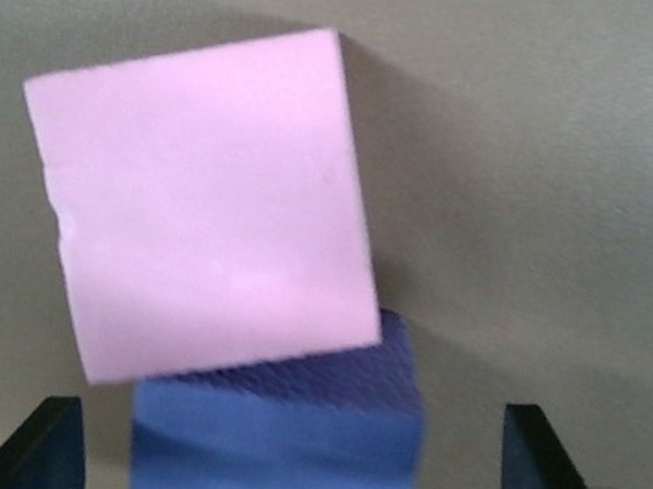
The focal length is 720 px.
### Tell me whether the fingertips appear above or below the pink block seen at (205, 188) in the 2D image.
below

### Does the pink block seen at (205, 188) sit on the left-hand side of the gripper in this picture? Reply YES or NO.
YES

